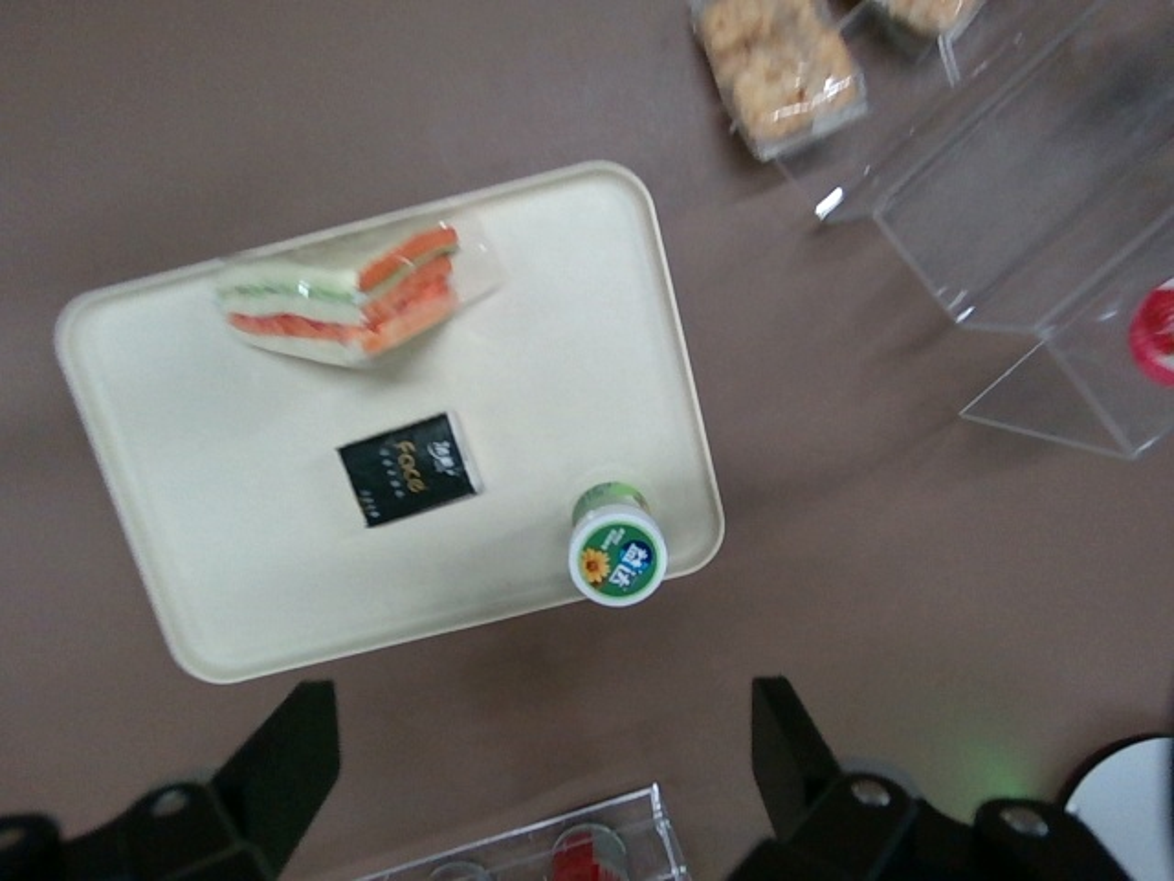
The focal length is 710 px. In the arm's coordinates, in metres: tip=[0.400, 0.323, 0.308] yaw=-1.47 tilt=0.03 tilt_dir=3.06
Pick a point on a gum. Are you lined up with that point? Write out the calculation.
Gum: at (617, 549)
Going straight down, the gripper lands at: (585, 446)
Error right in the picture ≈ 0.019 m
Error up in the picture ≈ -0.044 m
Picture right, in the arm's axes = (cos(yaw), sin(yaw)) = (cos(-1.47), sin(-1.47)) = (0.101, -0.995)
Picture up, in the arm's axes = (-sin(yaw), cos(yaw)) = (0.995, 0.101)
Move = error right × picture right + error up × picture up = 0.019 × (0.101, -0.995) + (-0.044) × (0.995, 0.101) = (-0.042, -0.023) m
Goal = tip + move = (0.400, 0.323) + (-0.042, -0.023) = (0.358, 0.300) m
Length of the move = √((-0.042)² + (-0.023)²) = 0.048 m
Lined up (within 0.02 m)? 0.048 ≥ 0.02, so no
